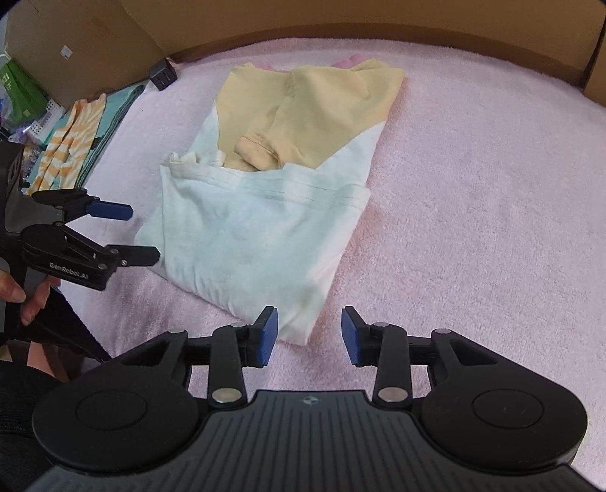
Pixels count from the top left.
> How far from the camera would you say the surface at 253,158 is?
27.1cm
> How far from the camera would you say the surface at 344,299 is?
22.1cm
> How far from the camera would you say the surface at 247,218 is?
24.8cm
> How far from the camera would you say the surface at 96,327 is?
28.0cm
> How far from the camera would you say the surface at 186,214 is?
27.4cm
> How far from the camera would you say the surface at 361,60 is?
28.4cm
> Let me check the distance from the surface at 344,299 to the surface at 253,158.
16.4cm
